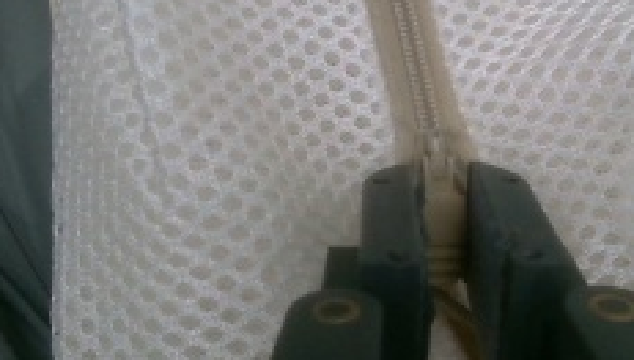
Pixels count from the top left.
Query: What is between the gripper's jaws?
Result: The zipper's slider end
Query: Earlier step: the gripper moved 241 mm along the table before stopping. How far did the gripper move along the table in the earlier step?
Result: The gripper moved 241 mm along the table.
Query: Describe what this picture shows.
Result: A dark gripper is closed around the end of a beige zipper on white mesh fabric, with dark material along the left edge.
Query: Range to the surface at (97, 306)?
Result: About 3.7 inches.
Query: So how far away from us is the surface at (473, 116) in this picture?
Result: About 4.0 inches.
Query: What is the distance between the surface at (473, 298) and the beige zipper at (404, 9), measured point to point?
Result: About 2.0 inches.
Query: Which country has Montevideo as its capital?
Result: Montevideo is the capital of Uruguay.
Query: What is the distance between the camera and the beige zipper at (404, 9)?
Result: About 4.0 inches.
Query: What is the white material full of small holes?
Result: It is a piece of white mesh fabric.
